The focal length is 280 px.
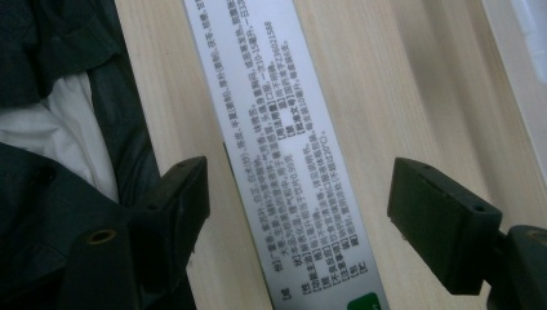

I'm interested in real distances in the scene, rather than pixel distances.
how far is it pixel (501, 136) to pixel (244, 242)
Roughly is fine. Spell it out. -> Seven inches.
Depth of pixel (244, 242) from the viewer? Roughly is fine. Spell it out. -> Six inches.
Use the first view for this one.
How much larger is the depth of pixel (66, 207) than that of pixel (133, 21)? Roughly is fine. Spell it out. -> Two inches.
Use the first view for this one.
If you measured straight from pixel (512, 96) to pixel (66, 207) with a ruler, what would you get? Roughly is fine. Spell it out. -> Thirteen inches.
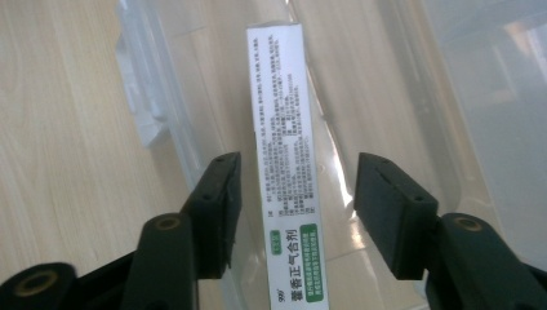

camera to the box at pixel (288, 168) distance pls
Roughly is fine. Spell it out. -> Five inches.
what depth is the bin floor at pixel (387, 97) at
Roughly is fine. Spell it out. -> Nine inches.
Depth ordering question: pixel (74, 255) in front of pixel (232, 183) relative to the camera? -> No.
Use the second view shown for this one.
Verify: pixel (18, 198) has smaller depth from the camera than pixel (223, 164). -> No.
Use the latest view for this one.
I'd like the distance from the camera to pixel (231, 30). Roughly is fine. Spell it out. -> Nine inches.
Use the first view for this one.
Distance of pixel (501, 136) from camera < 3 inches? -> No.
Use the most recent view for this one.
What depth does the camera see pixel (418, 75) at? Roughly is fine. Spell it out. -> Nine inches.
